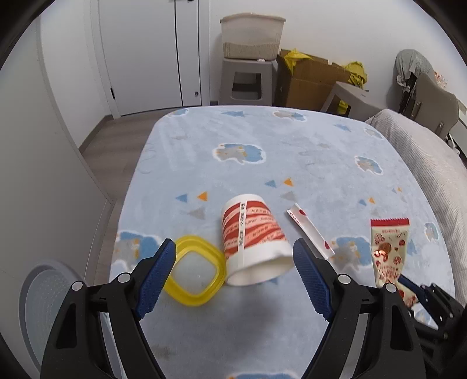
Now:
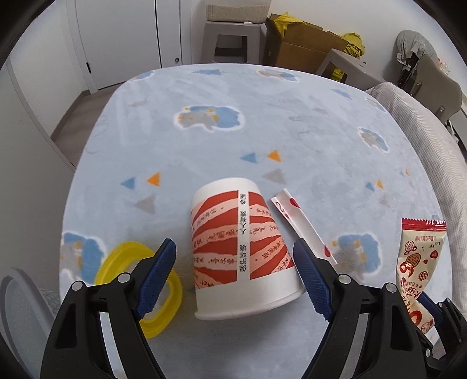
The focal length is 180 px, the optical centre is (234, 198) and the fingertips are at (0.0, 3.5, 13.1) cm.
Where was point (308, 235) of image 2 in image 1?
[313, 235]
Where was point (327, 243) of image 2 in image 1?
[327, 241]
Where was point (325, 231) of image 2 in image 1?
[326, 234]
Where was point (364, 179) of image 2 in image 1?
[357, 197]
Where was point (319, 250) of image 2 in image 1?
[321, 245]
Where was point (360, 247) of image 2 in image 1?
[354, 246]
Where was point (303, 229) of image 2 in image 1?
[310, 231]
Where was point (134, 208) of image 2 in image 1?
[187, 215]
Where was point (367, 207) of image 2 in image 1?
[359, 217]
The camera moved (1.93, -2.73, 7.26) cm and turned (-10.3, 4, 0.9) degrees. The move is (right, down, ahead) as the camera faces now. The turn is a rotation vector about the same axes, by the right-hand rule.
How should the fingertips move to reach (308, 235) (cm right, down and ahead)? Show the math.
Match in image 1: (313, 235)
Lens distortion: small
Without the rotation = (313, 235) rotated by (10.3, -4, -0.9) degrees = (297, 200)
Disparity in y = 200 − 235 = -35 px
Pixels from centre = 200 − 198 = 2 px
Depth = (focal length × move down − pixels from centre × move ahead) ÷ disparity = (180 × (-2.73) − 2 × 7.26) ÷ (-35) = (-491.4 − 14.52) ÷ (-35) = -505.92 ÷ (-35) = 14.5 cm
Right of the camera ≈ 6.4 cm
Down from the camera ≈ 3.2 cm
From the fingertips = (right, down, depth) − fingertips = (6.4, 3.2, 14.5) − (0.0, 3.5, 13.1) = (6.4, -0.3, 1.4) cm
Between the fingers? no
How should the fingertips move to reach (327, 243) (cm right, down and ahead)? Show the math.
Match in image 1: (327, 241)
Lens distortion: large, but it mostly cancels out here
Without the rotation = (327, 241) rotated by (10.3, -4, -0.9) degrees = (310, 206)
Disparity in y = 206 − 243 = -37 px
Pixels from centre = 206 − 198 = 8 px
Depth = (focal length × move down − pixels from centre × move ahead) ÷ disparity = (180 × (-2.73) − 8 × 7.26) ÷ (-37) = (-491.4 − 58.08) ÷ (-37) = -549.48 ÷ (-37) = 14.9 cm
Right of the camera ≈ 8.8 cm
Down from the camera ≈ 4.1 cm
From the fingertips = (right, down, depth) − fingertips = (8.8, 4.1, 14.9) − (0.0, 3.5, 13.1) = (8.8, 0.6, 1.8) cm
Between the fingers? no
